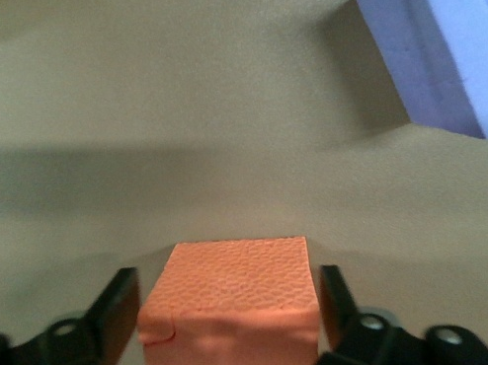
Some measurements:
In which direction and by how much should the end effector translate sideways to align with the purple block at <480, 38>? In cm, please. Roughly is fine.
Something like 7 centimetres to the right.
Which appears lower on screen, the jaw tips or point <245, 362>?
In the picture, point <245, 362> appears lower than the jaw tips.
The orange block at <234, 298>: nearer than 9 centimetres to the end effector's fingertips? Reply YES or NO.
YES
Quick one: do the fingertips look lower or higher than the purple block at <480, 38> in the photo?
In the photo, the fingertips appear lower than the purple block at <480, 38>.
